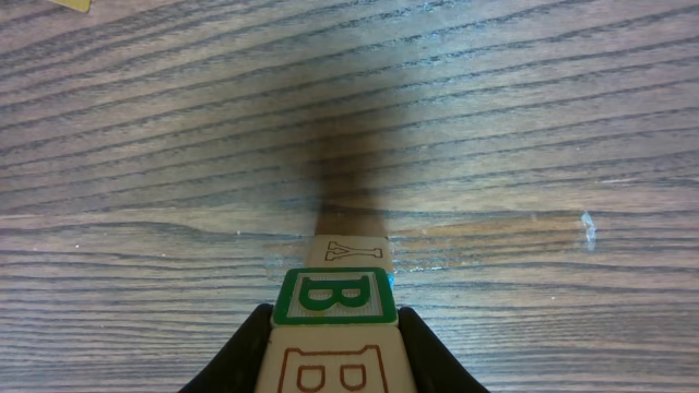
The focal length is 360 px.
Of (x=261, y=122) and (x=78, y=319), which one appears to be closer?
(x=261, y=122)

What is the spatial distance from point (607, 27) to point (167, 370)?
0.738ft

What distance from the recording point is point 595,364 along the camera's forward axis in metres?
0.152

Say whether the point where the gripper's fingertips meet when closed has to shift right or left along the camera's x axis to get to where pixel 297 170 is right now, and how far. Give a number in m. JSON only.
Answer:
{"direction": "left", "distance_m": 0.019}

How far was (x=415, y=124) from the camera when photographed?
13.0 cm

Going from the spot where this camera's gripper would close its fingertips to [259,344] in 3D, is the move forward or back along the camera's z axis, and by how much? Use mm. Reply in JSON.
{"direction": "back", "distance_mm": 21}

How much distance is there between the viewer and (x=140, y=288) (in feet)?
0.500

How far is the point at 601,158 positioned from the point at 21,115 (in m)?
0.221

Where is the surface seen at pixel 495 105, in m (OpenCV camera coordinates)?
(0.054, -0.032, 0.127)

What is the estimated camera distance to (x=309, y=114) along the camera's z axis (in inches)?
5.15

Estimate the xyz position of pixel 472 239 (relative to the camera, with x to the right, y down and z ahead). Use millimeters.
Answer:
(50, 18, 140)

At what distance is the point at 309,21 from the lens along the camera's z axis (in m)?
0.123

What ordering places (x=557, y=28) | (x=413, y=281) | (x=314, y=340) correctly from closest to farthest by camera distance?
(x=314, y=340) < (x=557, y=28) < (x=413, y=281)

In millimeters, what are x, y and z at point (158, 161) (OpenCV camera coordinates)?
(-73, -13, 138)

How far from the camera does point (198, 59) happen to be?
12.8cm

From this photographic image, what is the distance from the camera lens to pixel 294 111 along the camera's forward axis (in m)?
0.131

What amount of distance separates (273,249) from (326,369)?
80 millimetres

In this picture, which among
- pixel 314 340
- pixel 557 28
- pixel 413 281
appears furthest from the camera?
pixel 413 281

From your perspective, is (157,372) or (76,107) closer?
(76,107)

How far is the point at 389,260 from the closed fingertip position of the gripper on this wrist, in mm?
34

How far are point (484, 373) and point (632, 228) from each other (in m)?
0.085

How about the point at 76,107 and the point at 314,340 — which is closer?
the point at 314,340

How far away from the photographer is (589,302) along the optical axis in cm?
14.5

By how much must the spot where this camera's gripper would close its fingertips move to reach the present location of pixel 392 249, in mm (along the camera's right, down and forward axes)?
(19, -13, 48)

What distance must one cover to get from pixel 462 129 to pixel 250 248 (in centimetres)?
9.5

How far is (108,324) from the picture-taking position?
15.8cm

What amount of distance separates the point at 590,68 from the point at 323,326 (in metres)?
0.125
